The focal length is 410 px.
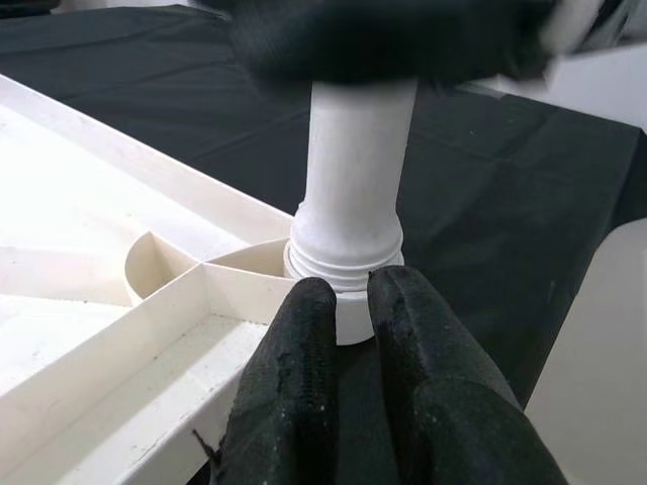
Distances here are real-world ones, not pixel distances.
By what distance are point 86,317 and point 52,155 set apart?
19.1 centimetres

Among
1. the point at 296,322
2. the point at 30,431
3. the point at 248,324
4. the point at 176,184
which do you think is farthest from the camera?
the point at 176,184

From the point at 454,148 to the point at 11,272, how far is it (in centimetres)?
38.4

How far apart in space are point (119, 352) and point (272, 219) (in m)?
0.106

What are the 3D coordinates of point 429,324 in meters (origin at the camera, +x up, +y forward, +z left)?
(-0.014, 0.070, -0.017)

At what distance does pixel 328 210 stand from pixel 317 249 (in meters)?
0.019

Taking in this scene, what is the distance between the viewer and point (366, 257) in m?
0.188

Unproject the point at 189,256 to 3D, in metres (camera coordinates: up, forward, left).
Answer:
(-0.007, 0.217, 0.075)

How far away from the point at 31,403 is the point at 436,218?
0.889 ft

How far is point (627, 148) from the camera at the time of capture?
46.1cm

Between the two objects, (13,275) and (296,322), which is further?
(13,275)

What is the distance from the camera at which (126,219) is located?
27.6cm

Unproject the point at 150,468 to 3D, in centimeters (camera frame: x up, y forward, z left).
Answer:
(-7.7, 13.9, 6.2)

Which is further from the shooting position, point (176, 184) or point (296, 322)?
point (176, 184)

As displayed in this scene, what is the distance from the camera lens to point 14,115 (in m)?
0.385

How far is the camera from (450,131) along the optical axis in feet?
1.497

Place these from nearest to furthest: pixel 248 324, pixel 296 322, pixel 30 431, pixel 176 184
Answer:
pixel 296 322, pixel 30 431, pixel 248 324, pixel 176 184

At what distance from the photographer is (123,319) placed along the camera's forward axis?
0.174 metres

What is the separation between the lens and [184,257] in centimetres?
21.8

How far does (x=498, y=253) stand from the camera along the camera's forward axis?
29.6 centimetres

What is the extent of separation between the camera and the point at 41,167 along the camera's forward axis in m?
0.325

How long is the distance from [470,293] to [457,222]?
7.6 cm
